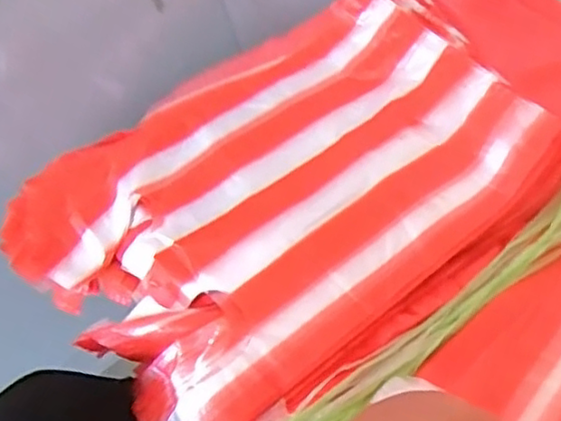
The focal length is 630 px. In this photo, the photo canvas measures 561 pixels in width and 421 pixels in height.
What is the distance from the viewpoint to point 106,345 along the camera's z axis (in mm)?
557

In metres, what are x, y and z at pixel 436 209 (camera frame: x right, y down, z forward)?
(0.135, -0.001, 0.537)

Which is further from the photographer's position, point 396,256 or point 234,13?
point 234,13

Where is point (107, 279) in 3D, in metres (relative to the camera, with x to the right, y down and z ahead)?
(-0.159, 0.066, 0.644)

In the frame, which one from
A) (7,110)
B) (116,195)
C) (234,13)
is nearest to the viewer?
(116,195)

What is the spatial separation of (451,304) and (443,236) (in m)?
0.058

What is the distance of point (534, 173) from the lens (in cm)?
52.3

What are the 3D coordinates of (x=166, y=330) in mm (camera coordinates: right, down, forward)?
(-91, 99, 548)

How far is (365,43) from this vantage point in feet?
2.190

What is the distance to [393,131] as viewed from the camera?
595 mm

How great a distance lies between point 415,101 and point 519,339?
25.6 cm

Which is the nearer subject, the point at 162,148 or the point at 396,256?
the point at 396,256

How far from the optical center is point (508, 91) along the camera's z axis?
0.556m

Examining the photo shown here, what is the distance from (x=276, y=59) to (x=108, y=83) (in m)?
0.237

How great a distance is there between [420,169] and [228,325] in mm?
211

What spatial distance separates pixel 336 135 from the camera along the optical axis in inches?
23.95

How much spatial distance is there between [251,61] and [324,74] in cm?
9.1

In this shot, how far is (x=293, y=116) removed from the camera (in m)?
0.645

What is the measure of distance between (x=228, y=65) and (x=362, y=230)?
281mm

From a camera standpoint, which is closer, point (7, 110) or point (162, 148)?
point (162, 148)

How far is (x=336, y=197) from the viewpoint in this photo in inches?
22.22

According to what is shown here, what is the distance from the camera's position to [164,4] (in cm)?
73.2

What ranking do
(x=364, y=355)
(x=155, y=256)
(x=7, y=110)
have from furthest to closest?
(x=7, y=110), (x=155, y=256), (x=364, y=355)
